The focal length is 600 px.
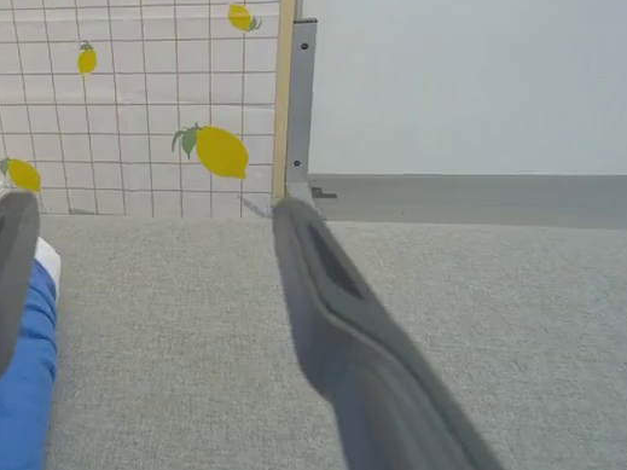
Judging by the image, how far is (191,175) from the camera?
3.076 feet

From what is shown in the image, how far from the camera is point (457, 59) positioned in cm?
104.4

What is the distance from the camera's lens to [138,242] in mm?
406

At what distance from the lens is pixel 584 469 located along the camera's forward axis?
0.288 metres

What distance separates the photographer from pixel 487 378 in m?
0.325

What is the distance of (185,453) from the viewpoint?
0.260 meters

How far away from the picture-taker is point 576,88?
43.03 inches

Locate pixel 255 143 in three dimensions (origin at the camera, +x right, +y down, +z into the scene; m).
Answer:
(-0.084, -0.138, 0.918)

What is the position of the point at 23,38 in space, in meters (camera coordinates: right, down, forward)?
(-0.419, -0.290, 0.793)

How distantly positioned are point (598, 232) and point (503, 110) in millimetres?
651

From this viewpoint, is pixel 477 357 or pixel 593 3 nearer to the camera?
pixel 477 357

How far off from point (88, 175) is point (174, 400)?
72.3 cm

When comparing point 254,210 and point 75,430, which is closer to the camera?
point 75,430

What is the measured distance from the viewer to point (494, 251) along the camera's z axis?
0.442 meters

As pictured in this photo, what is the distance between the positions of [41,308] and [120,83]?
648mm

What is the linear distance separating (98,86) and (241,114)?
8.73 inches

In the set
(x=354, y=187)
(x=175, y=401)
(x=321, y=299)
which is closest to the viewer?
(x=321, y=299)

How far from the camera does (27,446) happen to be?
225 mm

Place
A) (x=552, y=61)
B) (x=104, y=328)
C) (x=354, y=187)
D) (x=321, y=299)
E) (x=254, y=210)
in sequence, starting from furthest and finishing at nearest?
(x=354, y=187) → (x=552, y=61) → (x=254, y=210) → (x=104, y=328) → (x=321, y=299)

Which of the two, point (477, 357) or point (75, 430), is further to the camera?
point (477, 357)

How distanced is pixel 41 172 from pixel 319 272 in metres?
0.931

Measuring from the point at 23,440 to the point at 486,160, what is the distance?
1.029m

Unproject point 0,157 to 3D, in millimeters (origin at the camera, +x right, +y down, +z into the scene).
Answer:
(-504, -120, 891)
